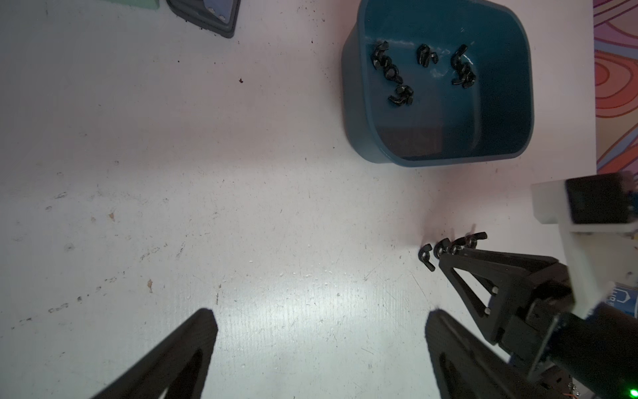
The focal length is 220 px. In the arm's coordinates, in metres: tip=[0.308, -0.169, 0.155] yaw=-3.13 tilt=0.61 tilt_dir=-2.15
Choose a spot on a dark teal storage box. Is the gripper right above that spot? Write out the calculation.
Dark teal storage box: pixel (459, 125)
Going straight down, the gripper lands at: (269, 253)
Error right in the picture ≈ 0.270 m
Error up in the picture ≈ 0.151 m
Picture right, in the arm's axes = (cos(yaw), sin(yaw)) = (cos(-3.13), sin(-3.13)) = (-1.000, -0.012)
Picture up, in the arm's axes = (-sin(yaw), cos(yaw)) = (0.012, -1.000)
Move = error right × picture right + error up × picture up = 0.270 × (-1.000, -0.012) + 0.151 × (0.012, -1.000) = (-0.268, -0.154) m
Goal = tip + move = (0.308, -0.169) + (-0.268, -0.154) = (0.040, -0.323) m
Length of the move = √((-0.268)² + (-0.154)²) = 0.309 m
Lined up (within 0.02 m)? 0.309 ≥ 0.02, so no
